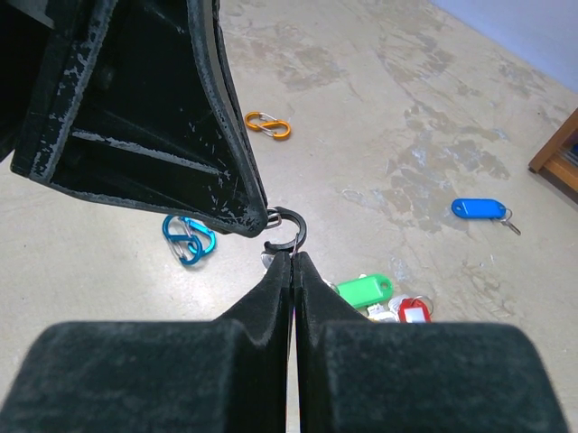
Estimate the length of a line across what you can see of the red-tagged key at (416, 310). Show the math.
Real span ≈ 2.1 cm
Edge pixels: (399, 310), (427, 310)
Span in the image = 427 - 399 = 28 px
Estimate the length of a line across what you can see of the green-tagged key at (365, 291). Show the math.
Real span ≈ 2.1 cm
Edge pixels: (362, 278), (369, 304)
Span in the image = √((369 - 362)² + (304 - 278)²) = 27 px
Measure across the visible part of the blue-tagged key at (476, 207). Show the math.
Real span ≈ 5.3 cm
Edge pixels: (453, 201), (510, 218)
Span in the image = √((510 - 453)² + (218 - 201)²) = 59 px
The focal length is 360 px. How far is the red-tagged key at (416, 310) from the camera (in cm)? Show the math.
Distance = focal length × real span / span in the image = 360 × 2.1 / 28 = 27.0 cm
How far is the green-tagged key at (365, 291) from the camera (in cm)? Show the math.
Distance = focal length × real span / span in the image = 360 × 2.1 / 27 = 28.0 cm
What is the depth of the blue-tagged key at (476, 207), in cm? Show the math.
Distance = focal length × real span / span in the image = 360 × 5.3 / 59 = 32.3 cm
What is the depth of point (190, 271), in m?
0.280
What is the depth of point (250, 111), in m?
0.382
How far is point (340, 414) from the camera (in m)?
0.030
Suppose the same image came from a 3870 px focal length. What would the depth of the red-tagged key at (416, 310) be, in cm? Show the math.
Distance = focal length × real span / span in the image = 3870 × 2.1 / 28 = 290.2 cm
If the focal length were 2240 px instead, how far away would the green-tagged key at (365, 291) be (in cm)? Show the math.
Distance = focal length × real span / span in the image = 2240 × 2.1 / 27 = 174.2 cm
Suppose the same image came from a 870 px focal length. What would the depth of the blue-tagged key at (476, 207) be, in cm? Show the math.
Distance = focal length × real span / span in the image = 870 × 5.3 / 59 = 78.2 cm
